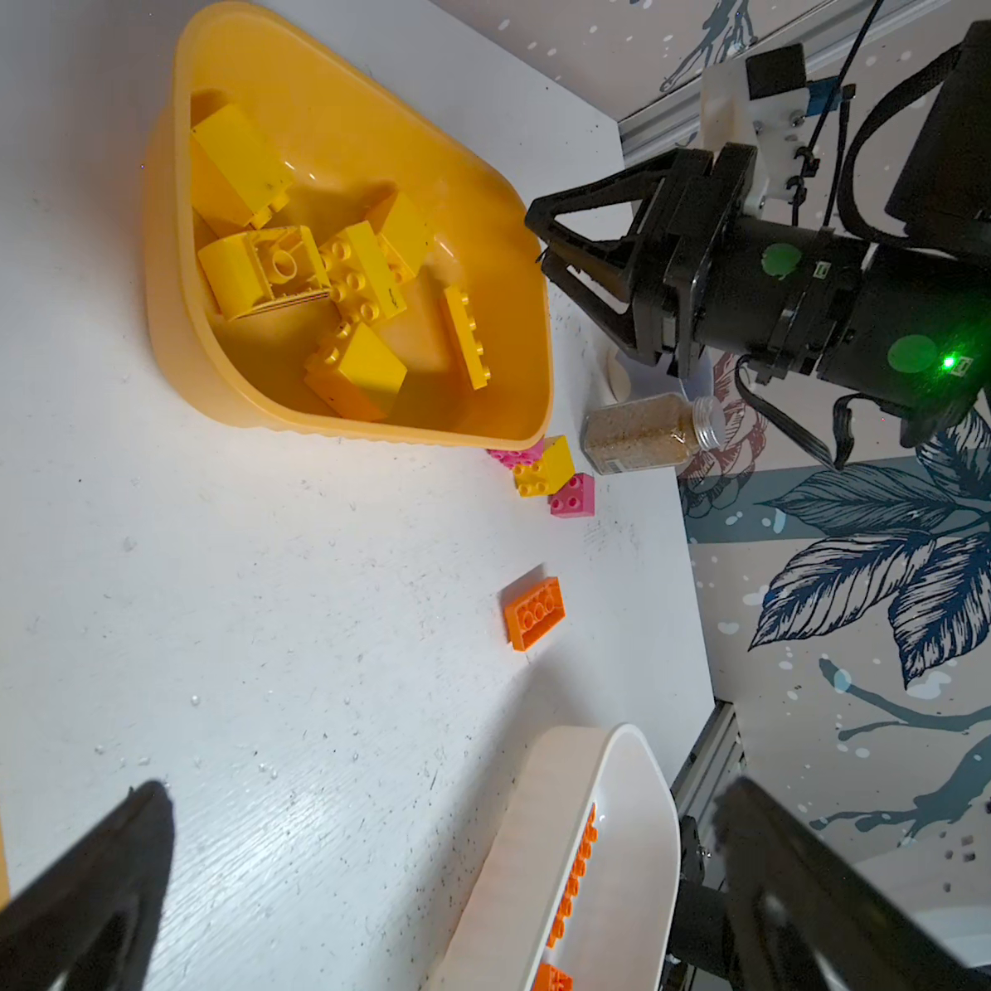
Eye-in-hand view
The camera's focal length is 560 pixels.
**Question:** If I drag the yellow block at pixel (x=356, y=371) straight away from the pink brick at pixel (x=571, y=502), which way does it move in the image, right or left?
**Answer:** left

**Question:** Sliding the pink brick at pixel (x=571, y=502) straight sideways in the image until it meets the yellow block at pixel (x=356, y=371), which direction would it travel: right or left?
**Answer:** left

